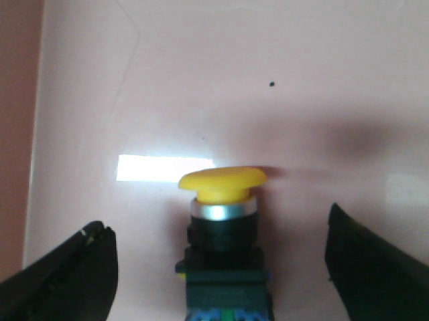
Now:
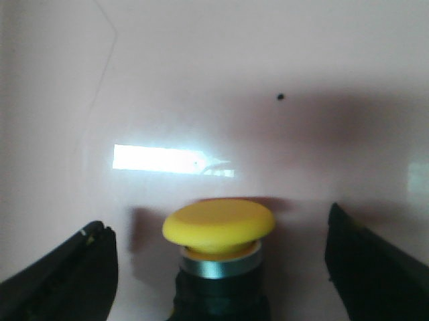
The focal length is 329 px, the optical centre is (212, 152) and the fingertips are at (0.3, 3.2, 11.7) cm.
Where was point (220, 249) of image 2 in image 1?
[224, 197]
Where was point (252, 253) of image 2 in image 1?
[249, 201]
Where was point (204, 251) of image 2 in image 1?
[210, 199]
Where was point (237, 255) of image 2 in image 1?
[237, 202]
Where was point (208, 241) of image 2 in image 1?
[213, 190]
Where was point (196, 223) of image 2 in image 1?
[204, 176]
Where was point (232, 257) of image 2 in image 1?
[233, 203]
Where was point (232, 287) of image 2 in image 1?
[233, 228]
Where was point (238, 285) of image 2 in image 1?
[238, 225]
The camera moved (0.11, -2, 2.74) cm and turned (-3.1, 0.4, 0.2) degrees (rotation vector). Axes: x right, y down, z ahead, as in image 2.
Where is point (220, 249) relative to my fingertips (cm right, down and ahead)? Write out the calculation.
Same point in image 1: (224, 197)
Lens distortion: small
Corrected for the turn = (224, 197) rotated by (3.1, -0.4, -0.2) degrees = (222, 179)
Parallax in y = 179 - 249 = -70 px
Pixels from centre = 179 - 152 = 27 px
Depth = (focal length * move down - pixels from centre * move ahead) / parallax = (329 * (-2) - 27 * 2.74) / (-70) = (-658 - 73.98) / (-70) = -731.98 / (-70) = 10.5 cm
Right of the camera = (x - centre x) * depth / focal length = (220 - 212) * 10.5 / 329 = 0.3 cm
Down from the camera = (y - centre y) * depth / focal length = (249 - 152) * 10.5 / 329 = 3.1 cm
From the fingertips = (right, down, depth) - fingertips = (0.3, 3.1, 10.5) - (0.3, 3.2, 11.7) = (0.0, -0.1, -1.2) cm
Would the fingertips close on that exact spot? yes
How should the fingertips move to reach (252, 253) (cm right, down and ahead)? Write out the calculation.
Same point in image 1: (249, 201)
Lens distortion: small
Corrected for the turn = (249, 201) rotated by (3.1, -0.4, -0.2) degrees = (247, 183)
Parallax in y = 183 - 253 = -70 px
Pixels from centre = 183 - 152 = 31 px
Depth = (focal length * move down - pixels from centre * move ahead) / parallax = (329 * (-2) - 31 * 2.74) / (-70) = (-658 - 84.94) / (-70) = -742.94 / (-70) = 10.6 cm
Right of the camera = (x - centre x) * depth / focal length = (252 - 212) * 10.6 / 329 = 1.3 cm
Down from the camera = (y - centre y) * depth / focal length = (253 - 152) * 10.6 / 329 = 3.3 cm
From the fingertips = (right, down, depth) - fingertips = (1.3, 3.3, 10.6) - (0.3, 3.2, 11.7) = (1.0, 0.1, -1.1) cm
Would the fingertips close on that exact spot? yes
